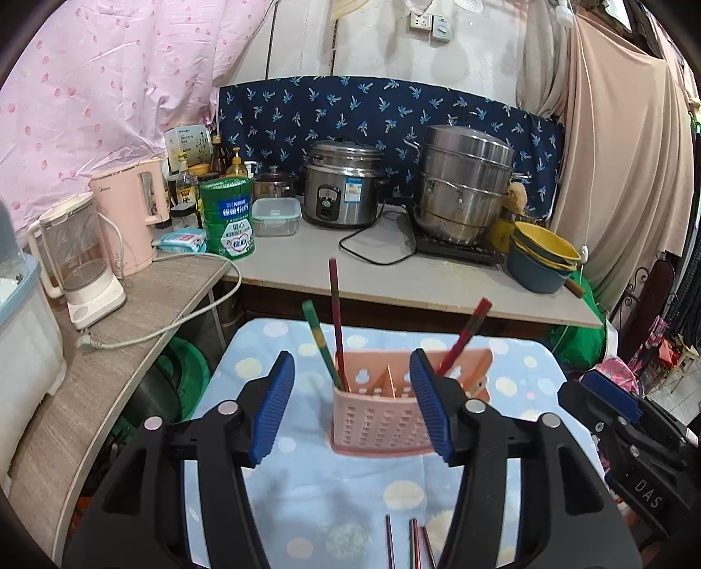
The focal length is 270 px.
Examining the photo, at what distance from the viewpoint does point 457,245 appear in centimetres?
71.8

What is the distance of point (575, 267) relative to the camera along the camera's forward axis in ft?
1.88

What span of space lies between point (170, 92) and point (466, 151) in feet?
3.12

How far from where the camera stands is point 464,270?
0.70 meters

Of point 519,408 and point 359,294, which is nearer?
point 519,408

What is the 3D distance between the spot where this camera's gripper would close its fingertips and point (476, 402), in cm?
6.9

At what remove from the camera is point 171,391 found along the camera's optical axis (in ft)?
1.72

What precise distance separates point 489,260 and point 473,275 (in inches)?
3.80

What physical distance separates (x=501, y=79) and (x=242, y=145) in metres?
1.16

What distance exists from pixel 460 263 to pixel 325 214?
1.374 feet

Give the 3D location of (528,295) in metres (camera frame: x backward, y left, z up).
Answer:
(-0.629, -0.493, -0.032)

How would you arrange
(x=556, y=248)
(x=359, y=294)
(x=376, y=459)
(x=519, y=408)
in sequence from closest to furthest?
(x=376, y=459) < (x=519, y=408) < (x=359, y=294) < (x=556, y=248)

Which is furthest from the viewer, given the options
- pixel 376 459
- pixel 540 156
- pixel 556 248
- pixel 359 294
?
pixel 540 156

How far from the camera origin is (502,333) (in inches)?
28.34

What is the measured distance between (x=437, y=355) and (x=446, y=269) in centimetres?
44.8

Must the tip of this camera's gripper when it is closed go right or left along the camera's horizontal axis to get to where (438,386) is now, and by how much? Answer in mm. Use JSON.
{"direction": "right", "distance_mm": 32}

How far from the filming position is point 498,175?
593 millimetres

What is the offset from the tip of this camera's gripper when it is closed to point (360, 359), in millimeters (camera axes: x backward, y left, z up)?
(-154, -11, -47)

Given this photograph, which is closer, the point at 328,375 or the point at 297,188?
the point at 328,375

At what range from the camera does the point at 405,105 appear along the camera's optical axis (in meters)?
0.81

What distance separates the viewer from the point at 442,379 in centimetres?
9.4

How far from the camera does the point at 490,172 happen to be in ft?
1.92

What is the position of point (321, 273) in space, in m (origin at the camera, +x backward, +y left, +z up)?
(-0.607, 0.066, 0.023)

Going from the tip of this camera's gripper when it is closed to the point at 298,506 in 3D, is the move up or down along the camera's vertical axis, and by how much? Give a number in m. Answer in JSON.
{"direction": "down", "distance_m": 0.230}

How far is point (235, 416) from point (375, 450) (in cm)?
29.4

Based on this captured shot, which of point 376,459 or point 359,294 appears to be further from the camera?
point 359,294

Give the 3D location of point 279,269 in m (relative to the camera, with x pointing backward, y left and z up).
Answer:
(-0.604, 0.163, 0.034)
